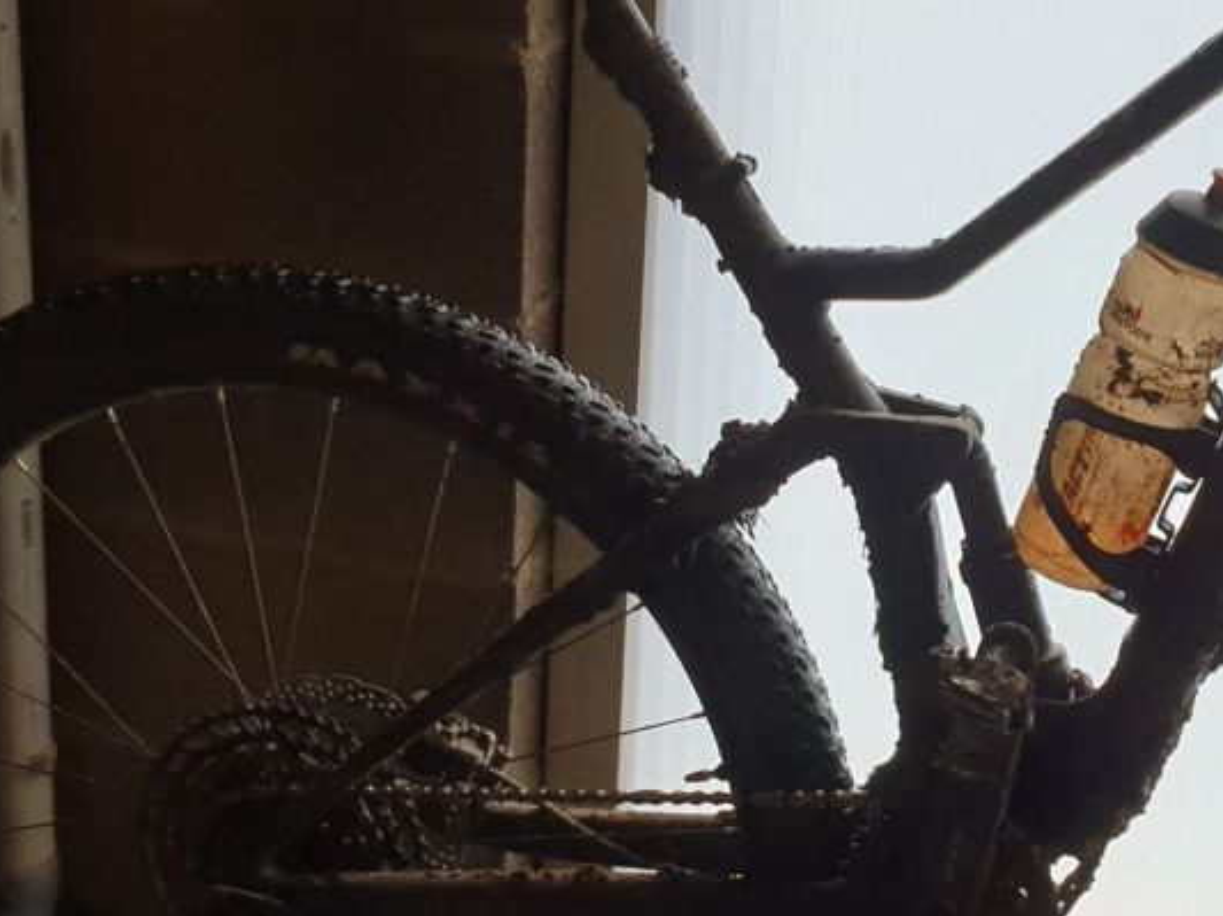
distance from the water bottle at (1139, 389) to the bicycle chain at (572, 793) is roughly 0.41 m
